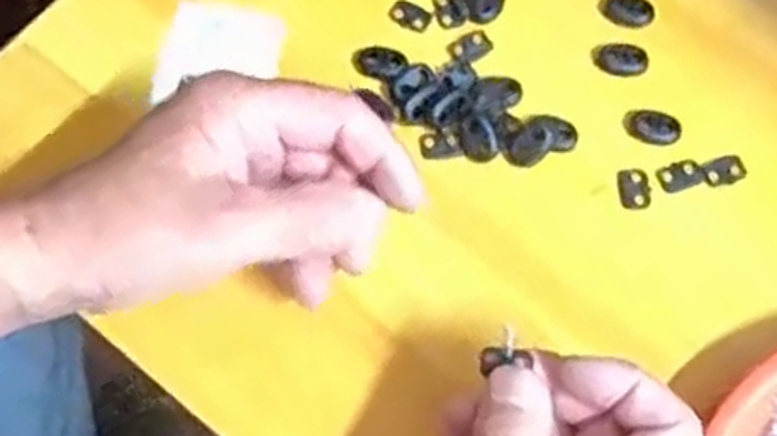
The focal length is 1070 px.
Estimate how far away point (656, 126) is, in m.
0.456
